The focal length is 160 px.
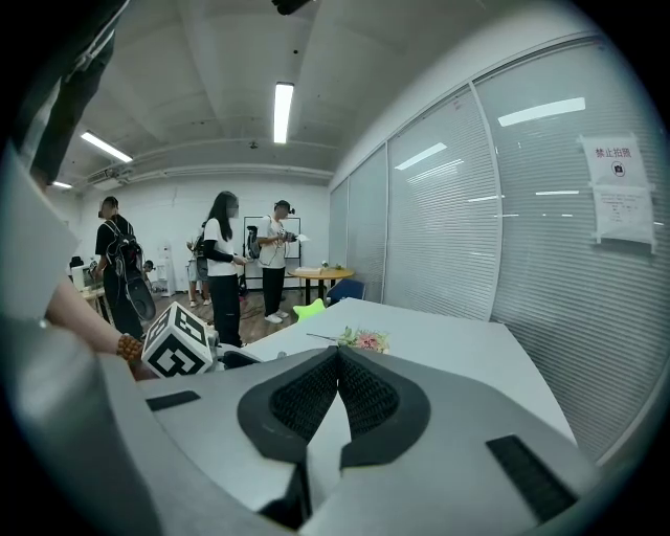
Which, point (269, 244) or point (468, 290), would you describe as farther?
point (269, 244)

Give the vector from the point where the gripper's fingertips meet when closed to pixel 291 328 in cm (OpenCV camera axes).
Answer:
(-19.8, 21.4, 56.6)

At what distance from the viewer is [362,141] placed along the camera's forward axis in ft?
6.272

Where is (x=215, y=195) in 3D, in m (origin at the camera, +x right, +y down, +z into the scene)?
(-2.560, -1.556, 2.654)

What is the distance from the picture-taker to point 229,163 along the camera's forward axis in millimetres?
2339

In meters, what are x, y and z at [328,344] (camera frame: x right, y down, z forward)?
(-0.034, 0.293, 0.575)

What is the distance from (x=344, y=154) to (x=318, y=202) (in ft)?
3.936

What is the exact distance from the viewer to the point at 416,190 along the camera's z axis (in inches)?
47.72

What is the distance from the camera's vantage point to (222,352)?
0.205m

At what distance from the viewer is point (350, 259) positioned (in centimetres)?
253.8

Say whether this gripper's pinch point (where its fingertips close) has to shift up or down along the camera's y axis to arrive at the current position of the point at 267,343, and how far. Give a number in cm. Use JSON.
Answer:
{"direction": "down", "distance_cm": 23.1}

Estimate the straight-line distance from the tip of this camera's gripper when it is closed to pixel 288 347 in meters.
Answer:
0.521

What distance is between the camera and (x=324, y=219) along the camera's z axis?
347.9 cm

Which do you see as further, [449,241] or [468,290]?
[449,241]

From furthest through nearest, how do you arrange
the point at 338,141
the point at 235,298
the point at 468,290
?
the point at 338,141
the point at 235,298
the point at 468,290

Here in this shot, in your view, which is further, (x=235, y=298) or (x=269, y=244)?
(x=269, y=244)

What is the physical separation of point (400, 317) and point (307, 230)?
299.6cm

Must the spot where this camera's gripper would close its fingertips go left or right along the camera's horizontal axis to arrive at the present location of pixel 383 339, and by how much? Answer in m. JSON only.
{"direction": "right", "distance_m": 0.158}

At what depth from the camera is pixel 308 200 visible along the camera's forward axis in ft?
10.848

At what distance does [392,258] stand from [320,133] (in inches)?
121.18

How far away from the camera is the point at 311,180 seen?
326.1 centimetres

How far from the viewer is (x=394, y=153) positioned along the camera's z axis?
1.404 metres

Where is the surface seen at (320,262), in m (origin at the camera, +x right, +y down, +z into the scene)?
(-0.370, -0.159, 3.610)

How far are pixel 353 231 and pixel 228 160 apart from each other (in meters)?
3.062

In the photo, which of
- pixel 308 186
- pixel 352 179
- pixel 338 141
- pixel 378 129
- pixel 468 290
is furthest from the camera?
pixel 308 186

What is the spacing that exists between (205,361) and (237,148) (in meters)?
4.091

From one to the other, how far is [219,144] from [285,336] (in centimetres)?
411.6
